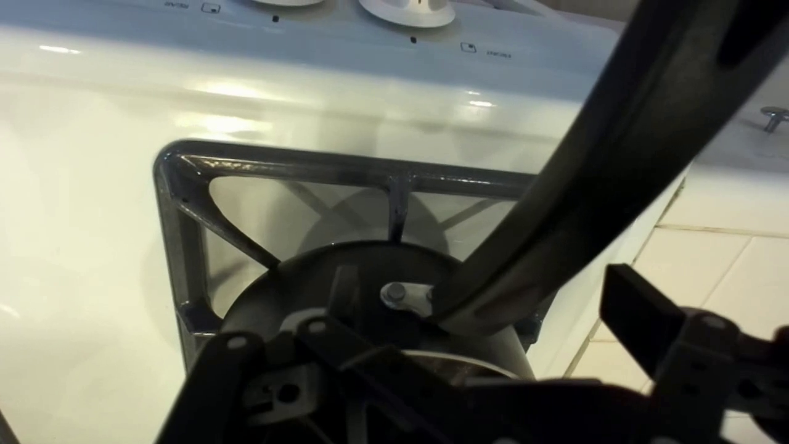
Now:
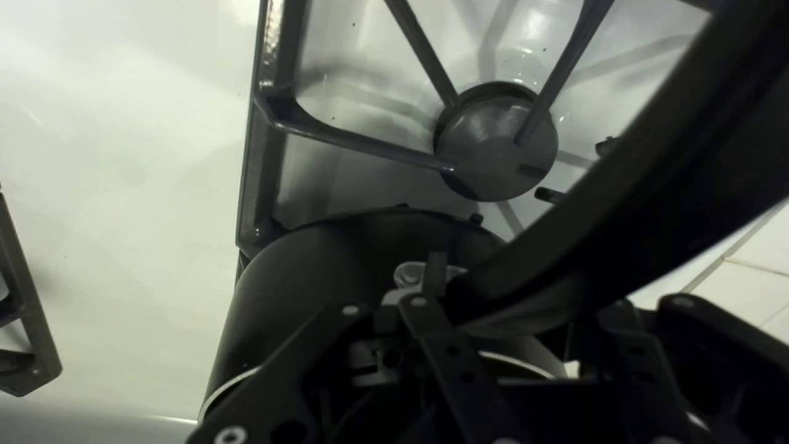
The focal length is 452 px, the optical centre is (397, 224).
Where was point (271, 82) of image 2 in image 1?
[187, 300]
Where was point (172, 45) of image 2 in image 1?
[109, 287]
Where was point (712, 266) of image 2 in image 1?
[583, 346]
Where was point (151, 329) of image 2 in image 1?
out of view
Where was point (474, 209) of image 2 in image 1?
hidden
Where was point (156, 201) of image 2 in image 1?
[120, 385]
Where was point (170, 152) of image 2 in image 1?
[123, 351]
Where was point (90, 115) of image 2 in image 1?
[56, 340]
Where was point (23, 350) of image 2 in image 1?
out of view
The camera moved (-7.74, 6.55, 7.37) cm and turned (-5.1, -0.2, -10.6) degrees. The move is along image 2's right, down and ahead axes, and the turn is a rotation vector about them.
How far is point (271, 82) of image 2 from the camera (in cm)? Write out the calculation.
Match in image 1: (187, 300)
Lens distortion: small
With the camera's turn undone = (187, 300) rotated by (5.1, 0.2, 10.6) degrees = (184, 220)
Shift in y = 220 − 82 = 138 px
Pixels from centre = 220 − 224 = -4 px
Depth = (focal length × move down − pixels from centre × move ahead) / shift = (452 × 6.55 − (-4) × 7.37) / 138 = (2960.6 − (-29.48)) / 138 = 2990.08 / 138 = 21.7 cm
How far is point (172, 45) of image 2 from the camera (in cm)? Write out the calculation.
Match in image 1: (109, 287)
Lens distortion: small
With the camera's turn undone = (109, 287) rotated by (5.1, 0.2, 10.6) degrees = (109, 193)
Shift in y = 193 − 45 = 148 px
Pixels from centre = 193 − 224 = -31 px
Depth = (focal length × move down − pixels from centre × move ahead) / shift = (452 × 6.55 − (-31) × 7.37) / 148 = (2960.6 − (-228.47)) / 148 = 3189.07 / 148 = 21.5 cm
